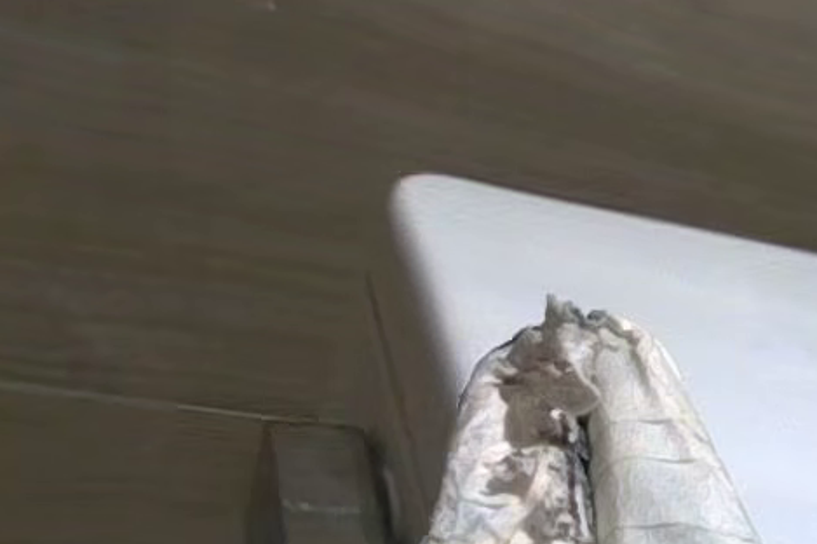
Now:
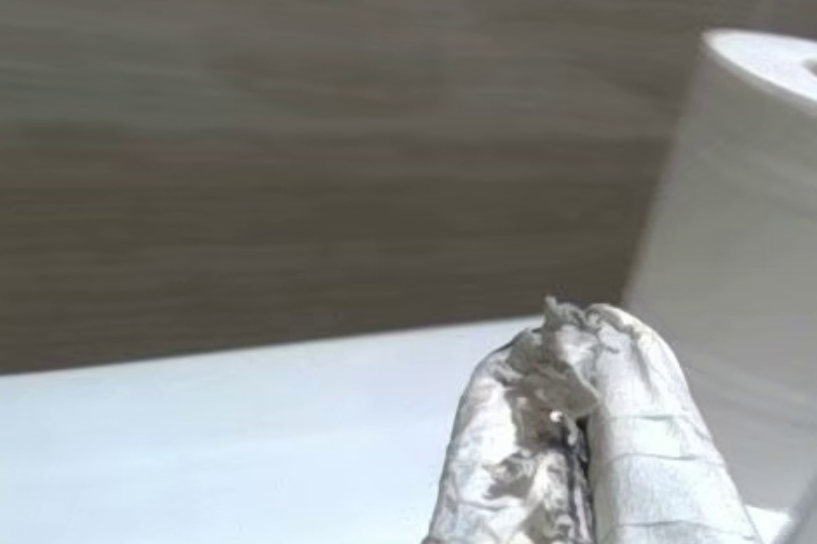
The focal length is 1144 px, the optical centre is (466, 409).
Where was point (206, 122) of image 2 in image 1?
[656, 46]
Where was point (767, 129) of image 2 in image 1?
out of view
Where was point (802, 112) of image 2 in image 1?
out of view
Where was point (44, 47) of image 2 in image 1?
out of view
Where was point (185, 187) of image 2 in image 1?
[622, 97]
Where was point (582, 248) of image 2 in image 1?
out of view
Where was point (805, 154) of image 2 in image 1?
out of view
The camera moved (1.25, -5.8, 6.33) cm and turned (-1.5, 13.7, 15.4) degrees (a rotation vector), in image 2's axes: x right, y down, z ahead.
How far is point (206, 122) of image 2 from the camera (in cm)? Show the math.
Same point in image 1: (656, 46)
Lens distortion: small
Without the rotation = (656, 46) rotated by (1.5, -13.7, -15.4) degrees = (276, 12)
Parallax in y = 12 − 122 = -110 px
Pixels from centre = 12 − 409 = -397 px
Depth = (focal length × move down − pixels from centre × move ahead) ÷ parallax = (1144 × (-5.8) − (-397) × 6.33) ÷ (-110) = (-6635.2 − (-2513.01)) ÷ (-110) = -4122.19 ÷ (-110) = 37.5 cm
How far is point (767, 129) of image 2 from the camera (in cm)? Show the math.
Same point in image 1: out of view, so can't triangulate
Depth ≈ 25.7 cm
